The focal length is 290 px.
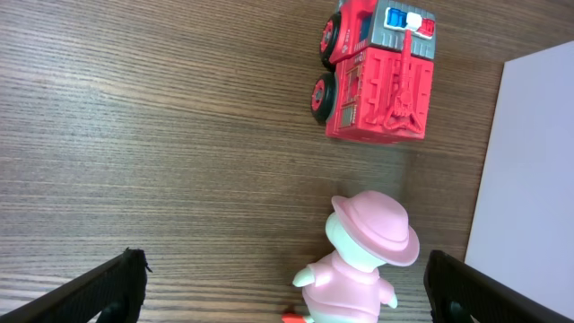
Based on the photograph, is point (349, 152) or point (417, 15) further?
point (349, 152)

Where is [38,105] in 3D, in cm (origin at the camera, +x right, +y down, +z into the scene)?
(-16.1, -3.7, 18.6)

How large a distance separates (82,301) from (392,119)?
157 millimetres

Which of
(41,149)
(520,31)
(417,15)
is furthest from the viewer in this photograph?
(520,31)

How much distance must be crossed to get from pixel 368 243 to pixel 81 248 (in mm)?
189

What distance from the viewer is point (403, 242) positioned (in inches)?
7.36

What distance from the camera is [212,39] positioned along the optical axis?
8.19 inches

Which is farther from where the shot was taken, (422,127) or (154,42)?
(154,42)

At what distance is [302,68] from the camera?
223mm

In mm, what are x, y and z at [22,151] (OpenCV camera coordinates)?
(-170, -7, 185)

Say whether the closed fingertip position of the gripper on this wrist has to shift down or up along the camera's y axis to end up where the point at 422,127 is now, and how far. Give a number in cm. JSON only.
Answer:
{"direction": "up", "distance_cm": 5.4}

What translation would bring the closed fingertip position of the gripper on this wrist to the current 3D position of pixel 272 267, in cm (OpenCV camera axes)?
(-1.1, 4.7, 12.6)

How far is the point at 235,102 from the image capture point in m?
0.21

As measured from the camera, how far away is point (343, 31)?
0.615 ft

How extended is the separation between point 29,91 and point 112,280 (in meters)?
0.18

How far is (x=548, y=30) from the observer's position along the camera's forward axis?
0.27 meters

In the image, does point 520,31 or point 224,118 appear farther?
point 520,31

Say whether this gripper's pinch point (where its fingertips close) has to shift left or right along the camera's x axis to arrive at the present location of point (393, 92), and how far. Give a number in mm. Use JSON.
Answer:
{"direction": "right", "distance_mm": 61}

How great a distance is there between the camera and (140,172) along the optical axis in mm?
200

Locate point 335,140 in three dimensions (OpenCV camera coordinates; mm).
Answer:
(38, -17, 230)

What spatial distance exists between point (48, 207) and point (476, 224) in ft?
1.09

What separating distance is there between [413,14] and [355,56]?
0.04m

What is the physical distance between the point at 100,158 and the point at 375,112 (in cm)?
18.0

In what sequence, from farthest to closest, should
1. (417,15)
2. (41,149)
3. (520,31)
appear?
(520,31) → (41,149) → (417,15)

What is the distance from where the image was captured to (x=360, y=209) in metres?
0.19

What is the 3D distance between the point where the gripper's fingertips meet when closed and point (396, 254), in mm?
114

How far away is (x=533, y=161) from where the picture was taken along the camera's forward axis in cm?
22.0
